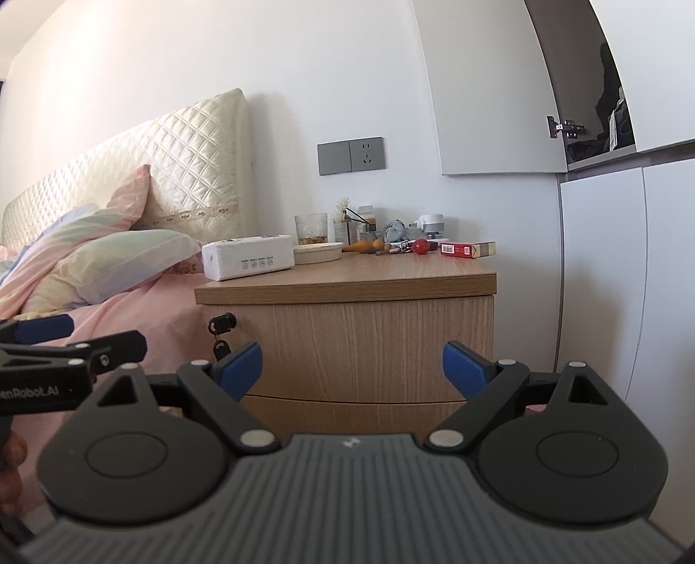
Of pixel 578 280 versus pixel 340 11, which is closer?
pixel 578 280

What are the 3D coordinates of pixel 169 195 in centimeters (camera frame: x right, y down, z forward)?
(-49.5, -19.8, 75.8)

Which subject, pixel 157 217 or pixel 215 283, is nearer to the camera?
pixel 215 283

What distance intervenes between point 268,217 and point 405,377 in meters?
0.63

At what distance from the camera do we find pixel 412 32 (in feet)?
2.38

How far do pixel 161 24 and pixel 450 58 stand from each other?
3.619 feet

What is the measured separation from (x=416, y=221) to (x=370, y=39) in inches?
21.37

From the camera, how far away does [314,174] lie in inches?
32.98

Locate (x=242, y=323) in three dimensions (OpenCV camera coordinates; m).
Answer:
(-0.155, 0.078, 0.429)

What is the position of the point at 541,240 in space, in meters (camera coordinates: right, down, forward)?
(0.503, -0.075, 0.758)

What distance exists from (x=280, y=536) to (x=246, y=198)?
2.784 feet

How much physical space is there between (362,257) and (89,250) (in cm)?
52.3

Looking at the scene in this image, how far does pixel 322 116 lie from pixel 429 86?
11.79 inches

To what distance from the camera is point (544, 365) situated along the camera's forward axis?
0.81m

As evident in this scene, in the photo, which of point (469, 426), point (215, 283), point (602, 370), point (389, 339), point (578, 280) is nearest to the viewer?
point (469, 426)

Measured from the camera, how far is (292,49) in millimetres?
787

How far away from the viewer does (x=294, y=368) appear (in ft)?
1.39

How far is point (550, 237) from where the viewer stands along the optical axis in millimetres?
752

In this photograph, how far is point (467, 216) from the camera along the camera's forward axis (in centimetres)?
78.8

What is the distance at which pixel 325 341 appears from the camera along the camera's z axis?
407mm

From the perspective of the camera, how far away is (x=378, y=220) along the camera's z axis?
829 millimetres

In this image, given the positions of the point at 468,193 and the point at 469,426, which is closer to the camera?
the point at 469,426

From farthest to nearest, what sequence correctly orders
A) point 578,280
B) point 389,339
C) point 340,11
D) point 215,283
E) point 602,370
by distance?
point 340,11 > point 578,280 > point 602,370 > point 215,283 > point 389,339
